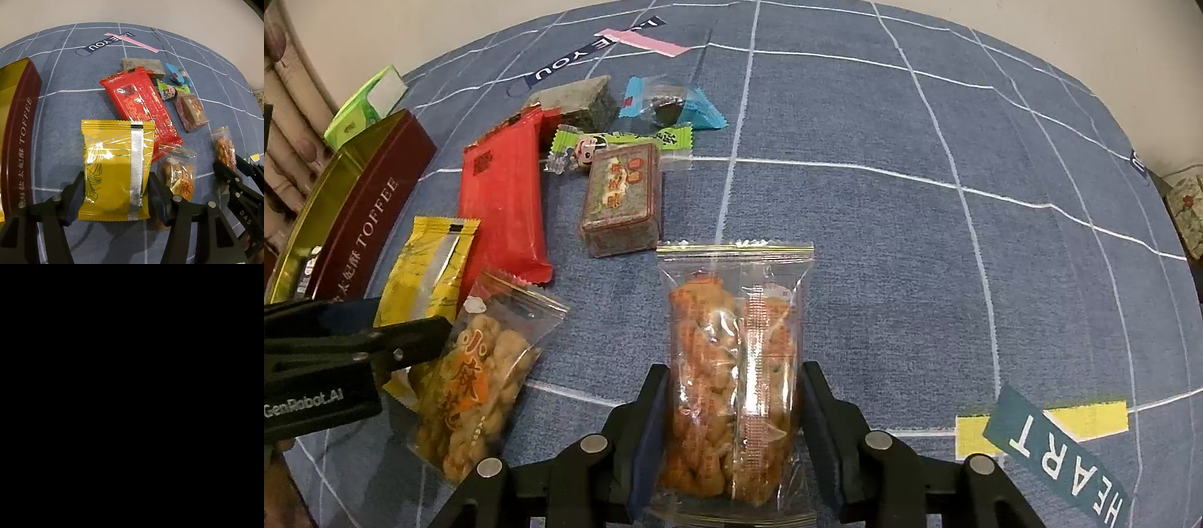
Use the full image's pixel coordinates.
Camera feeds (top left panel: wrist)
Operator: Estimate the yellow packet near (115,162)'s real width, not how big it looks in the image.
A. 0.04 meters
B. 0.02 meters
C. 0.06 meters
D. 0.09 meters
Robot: C
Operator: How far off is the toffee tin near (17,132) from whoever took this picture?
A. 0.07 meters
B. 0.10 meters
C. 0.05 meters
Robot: B
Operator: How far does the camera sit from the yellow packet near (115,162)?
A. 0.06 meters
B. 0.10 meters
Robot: B
